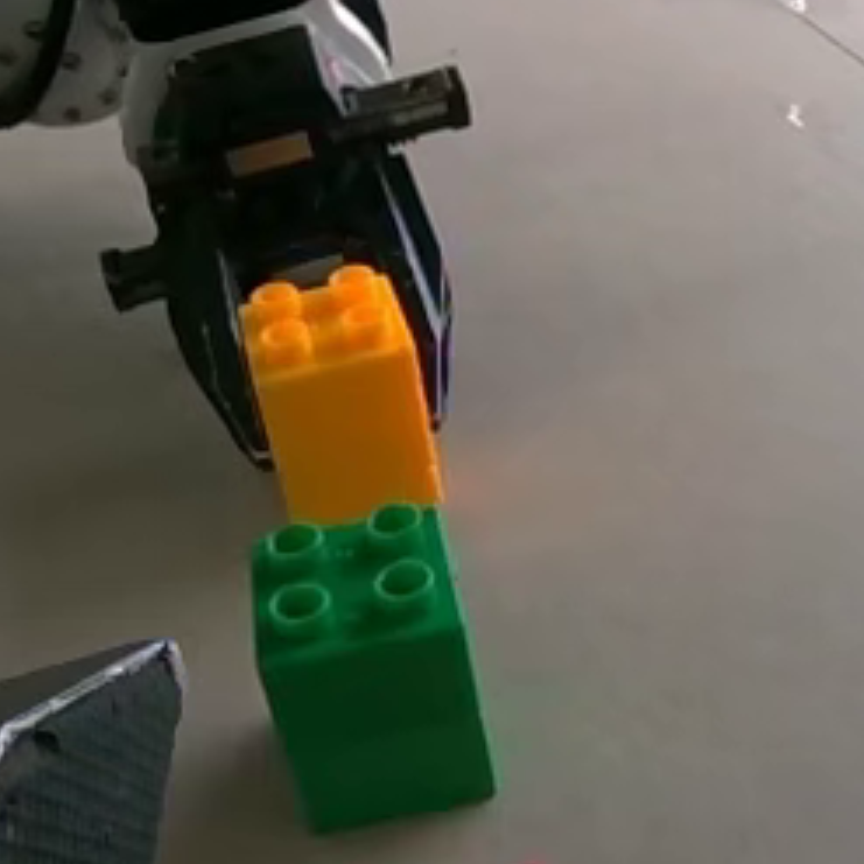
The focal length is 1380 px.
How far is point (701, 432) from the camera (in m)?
0.288
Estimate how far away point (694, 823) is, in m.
0.211
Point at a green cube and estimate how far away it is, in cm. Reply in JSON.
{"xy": [362, 627], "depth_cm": 20.3}
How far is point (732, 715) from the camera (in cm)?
22.7
